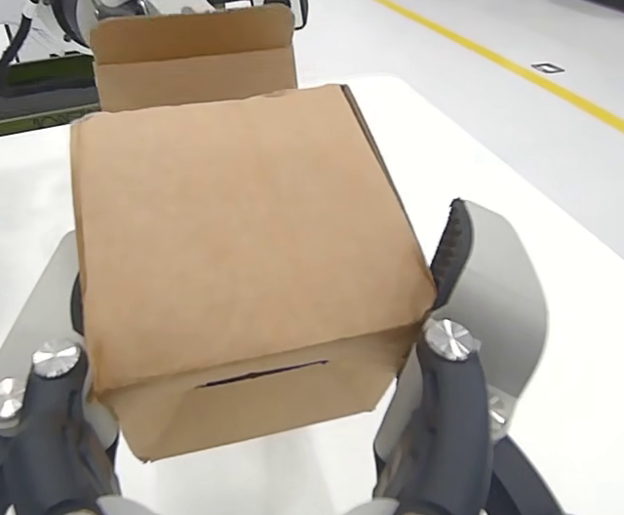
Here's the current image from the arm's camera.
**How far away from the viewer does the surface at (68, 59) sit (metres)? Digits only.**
1.082

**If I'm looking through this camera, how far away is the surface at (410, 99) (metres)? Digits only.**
0.580

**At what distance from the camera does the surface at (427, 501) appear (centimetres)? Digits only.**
6.6

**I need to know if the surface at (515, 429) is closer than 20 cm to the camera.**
Nope.

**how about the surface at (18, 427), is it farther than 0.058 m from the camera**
Yep.

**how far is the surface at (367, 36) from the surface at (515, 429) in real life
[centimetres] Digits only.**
314.5

